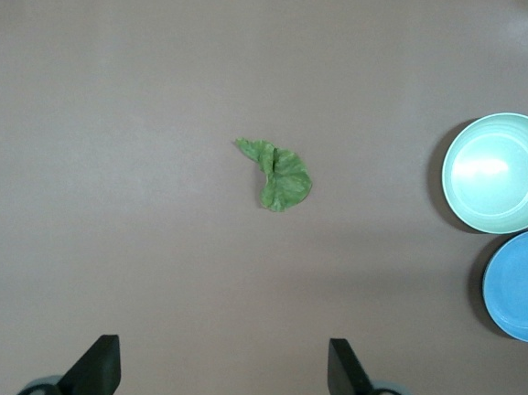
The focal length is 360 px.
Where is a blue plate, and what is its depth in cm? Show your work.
Pixel: (510, 285)
Opposite edges: (510, 240), (510, 334)
Size in the image = 334 - 240 = 94 px
Actual size ≈ 16.2 cm
Depth = focal length · actual size / size in the image = 360 · 16.2 / 94 = 62.0 cm
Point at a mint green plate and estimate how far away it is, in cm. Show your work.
Pixel: (489, 172)
Opposite edges: (489, 115), (489, 232)
Size in the image = 232 - 115 = 117 px
Actual size ≈ 19.2 cm
Depth = focal length · actual size / size in the image = 360 · 19.2 / 117 = 59.1 cm
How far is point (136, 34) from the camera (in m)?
0.594
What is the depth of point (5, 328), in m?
0.636
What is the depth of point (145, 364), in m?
0.636
